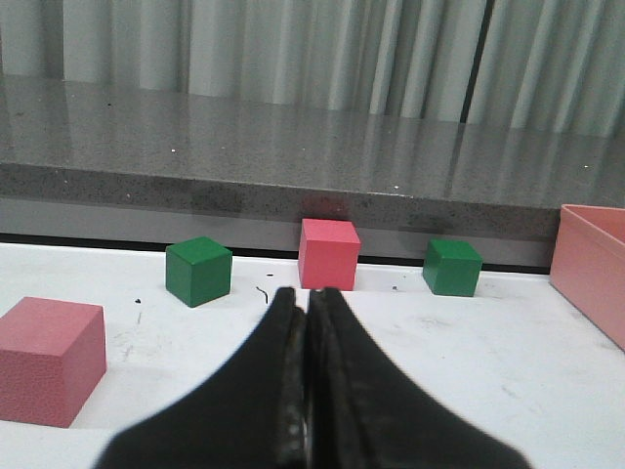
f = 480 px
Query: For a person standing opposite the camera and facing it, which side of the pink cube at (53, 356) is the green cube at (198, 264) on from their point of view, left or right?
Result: left
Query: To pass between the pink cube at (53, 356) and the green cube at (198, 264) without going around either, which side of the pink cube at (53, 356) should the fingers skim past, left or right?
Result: right
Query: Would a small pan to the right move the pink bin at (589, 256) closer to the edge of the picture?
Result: no
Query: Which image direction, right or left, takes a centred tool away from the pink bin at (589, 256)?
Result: left
